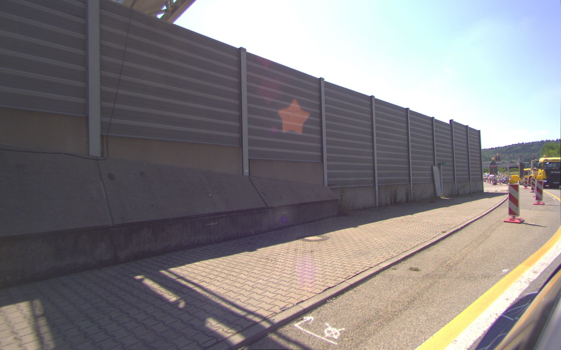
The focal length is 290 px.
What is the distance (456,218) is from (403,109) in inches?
335

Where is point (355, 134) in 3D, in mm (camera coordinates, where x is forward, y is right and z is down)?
(13326, 3616, -1632)

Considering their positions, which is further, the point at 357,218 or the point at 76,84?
the point at 357,218

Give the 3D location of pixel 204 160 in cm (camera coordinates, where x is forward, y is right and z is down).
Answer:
(786, -197, -29)

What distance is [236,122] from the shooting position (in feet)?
28.8

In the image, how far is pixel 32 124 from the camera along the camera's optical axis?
5.46 meters

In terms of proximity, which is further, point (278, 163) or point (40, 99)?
point (278, 163)

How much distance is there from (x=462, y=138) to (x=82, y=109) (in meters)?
26.4

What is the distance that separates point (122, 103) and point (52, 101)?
1.27 meters

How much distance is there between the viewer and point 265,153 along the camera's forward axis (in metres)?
9.56

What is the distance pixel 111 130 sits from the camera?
6.42 m

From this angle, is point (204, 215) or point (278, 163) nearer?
point (204, 215)

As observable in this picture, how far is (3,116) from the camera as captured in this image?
5161mm

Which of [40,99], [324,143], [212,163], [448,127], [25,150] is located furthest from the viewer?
[448,127]

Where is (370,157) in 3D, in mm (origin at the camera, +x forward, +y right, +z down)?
(14096, 4549, -654)

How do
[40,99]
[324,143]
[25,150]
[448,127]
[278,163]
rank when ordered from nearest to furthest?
[25,150] < [40,99] < [278,163] < [324,143] < [448,127]

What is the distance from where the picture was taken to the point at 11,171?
4.78 metres

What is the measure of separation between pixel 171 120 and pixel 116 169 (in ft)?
6.35

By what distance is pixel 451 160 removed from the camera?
71.5 feet

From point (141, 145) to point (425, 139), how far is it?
57.4 feet

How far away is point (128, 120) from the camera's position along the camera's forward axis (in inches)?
263

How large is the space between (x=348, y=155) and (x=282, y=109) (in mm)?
4271

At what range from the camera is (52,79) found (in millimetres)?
5770
